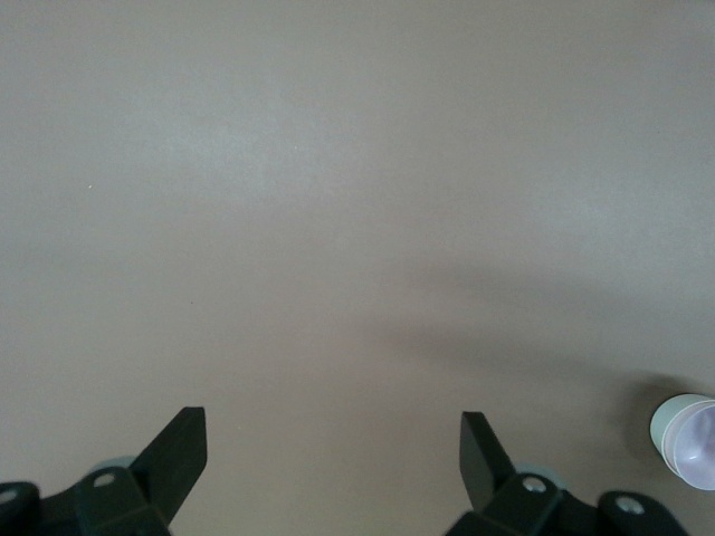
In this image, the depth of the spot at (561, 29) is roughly 53.3 centimetres.
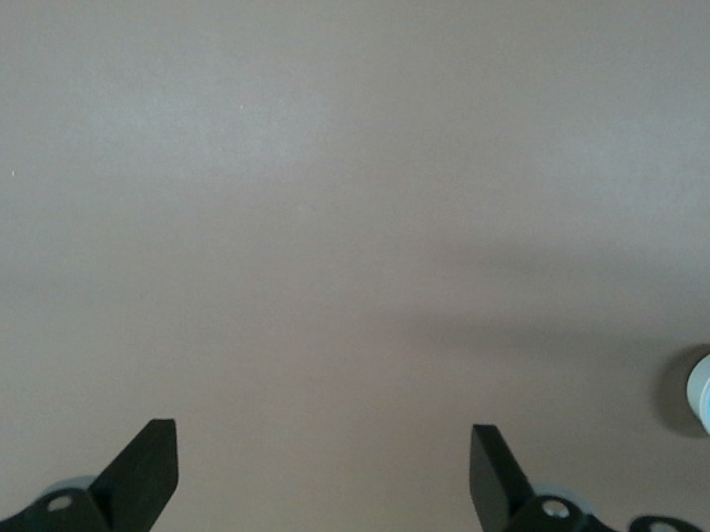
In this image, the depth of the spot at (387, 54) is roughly 54.7 centimetres.
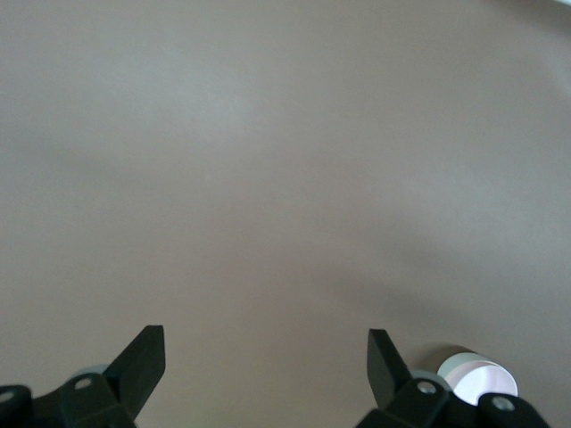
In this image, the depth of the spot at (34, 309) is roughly 59.4 centimetres.
